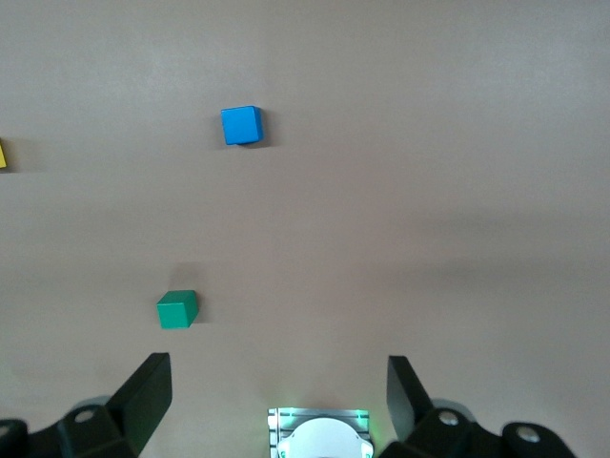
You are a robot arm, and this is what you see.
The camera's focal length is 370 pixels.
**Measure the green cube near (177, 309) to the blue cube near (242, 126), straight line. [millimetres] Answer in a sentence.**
The vector from the green cube near (177, 309) to the blue cube near (242, 126) has a length of 314 millimeters.

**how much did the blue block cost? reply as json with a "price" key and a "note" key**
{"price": null, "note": "can't tell the price from a photo"}

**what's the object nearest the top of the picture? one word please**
cube

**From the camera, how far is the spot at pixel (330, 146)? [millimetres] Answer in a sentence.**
The spot at pixel (330, 146) has a depth from the camera of 576 millimeters.

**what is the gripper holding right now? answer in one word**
nothing

